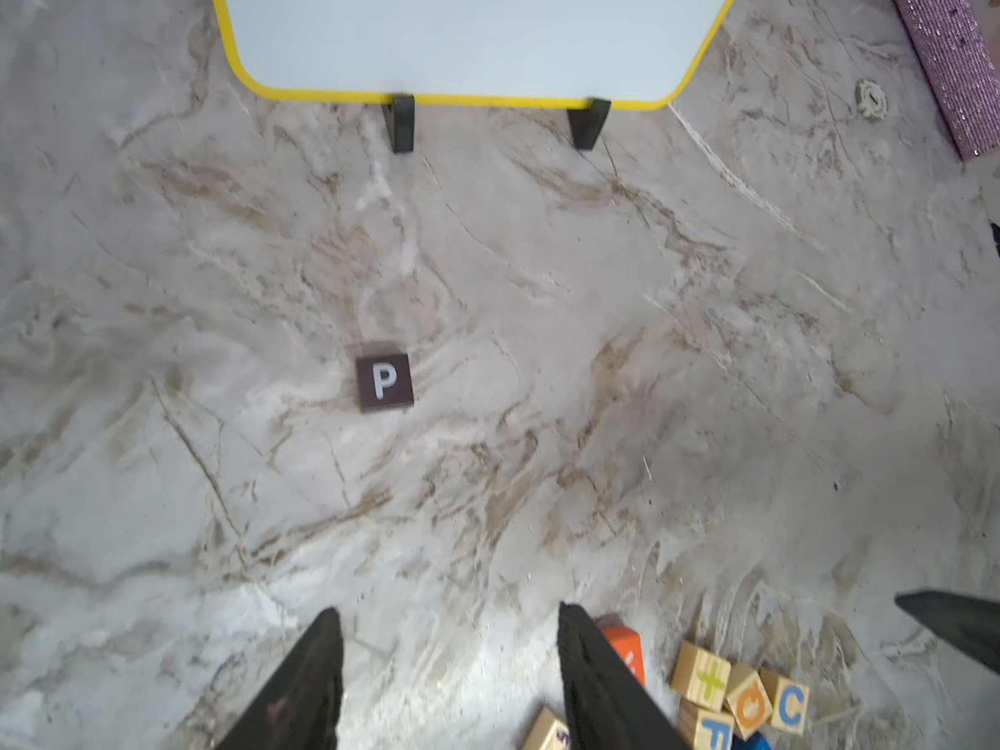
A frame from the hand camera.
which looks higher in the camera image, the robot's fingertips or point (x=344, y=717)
the robot's fingertips
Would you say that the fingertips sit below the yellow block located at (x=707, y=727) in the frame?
no
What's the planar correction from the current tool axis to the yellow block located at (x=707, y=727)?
right by 161 millimeters / down by 215 millimeters
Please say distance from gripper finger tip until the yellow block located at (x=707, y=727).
about 282 millimeters
